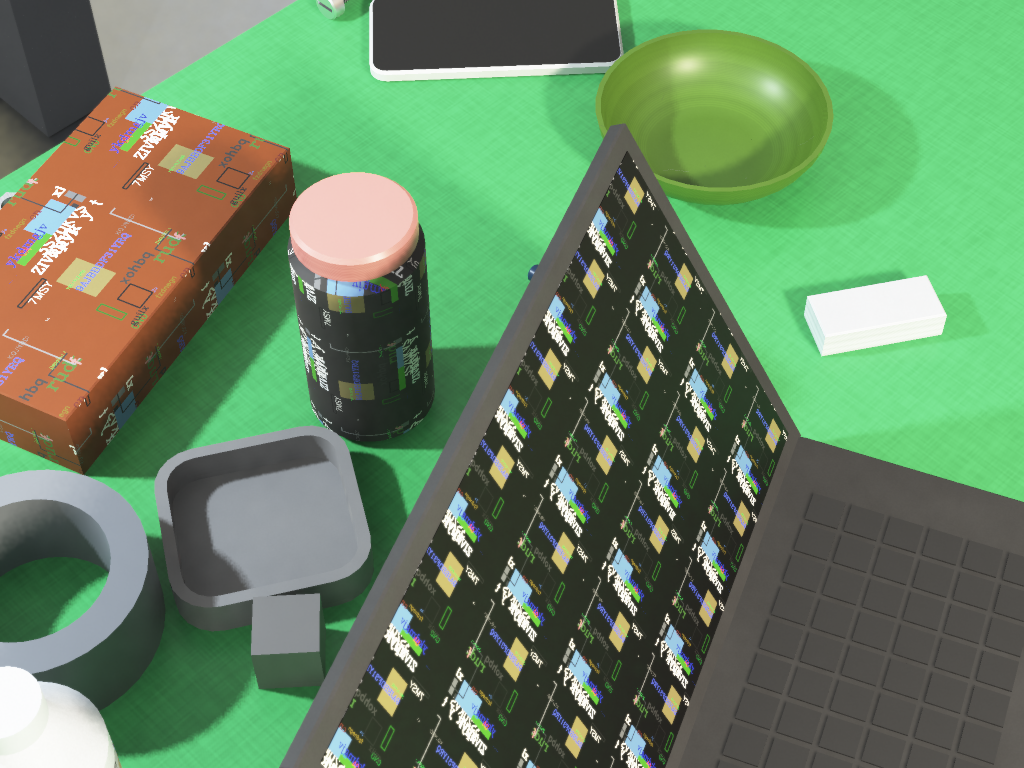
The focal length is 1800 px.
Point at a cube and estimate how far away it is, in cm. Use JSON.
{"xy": [288, 641], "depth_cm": 80.0}
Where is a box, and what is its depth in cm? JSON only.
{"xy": [123, 264], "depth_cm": 92.3}
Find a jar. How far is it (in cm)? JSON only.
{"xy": [362, 305], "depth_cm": 82.0}
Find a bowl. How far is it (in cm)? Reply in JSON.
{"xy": [718, 113], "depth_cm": 105.1}
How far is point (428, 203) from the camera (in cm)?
101.2
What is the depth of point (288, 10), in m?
1.118
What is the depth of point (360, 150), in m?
1.039
